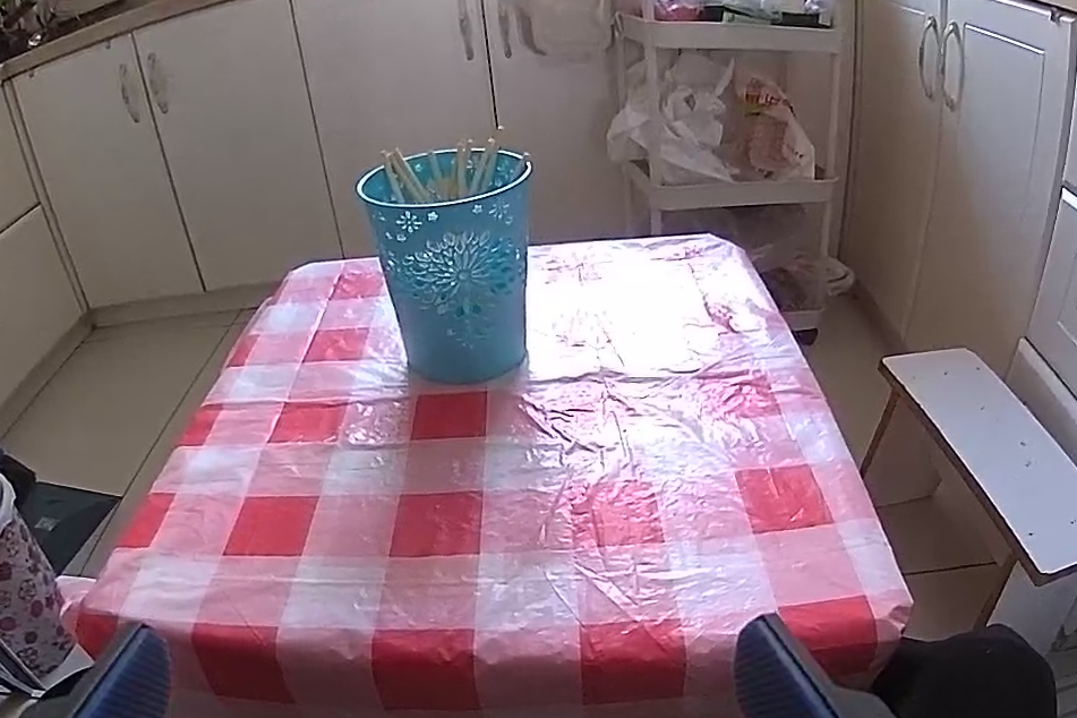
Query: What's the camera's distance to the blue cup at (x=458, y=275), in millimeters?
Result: approximately 488mm
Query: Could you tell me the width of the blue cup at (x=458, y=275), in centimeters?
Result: approximately 10.9cm
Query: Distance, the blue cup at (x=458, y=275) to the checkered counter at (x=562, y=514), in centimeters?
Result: approximately 18.5cm
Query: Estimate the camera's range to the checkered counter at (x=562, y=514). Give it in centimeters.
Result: approximately 42.7cm
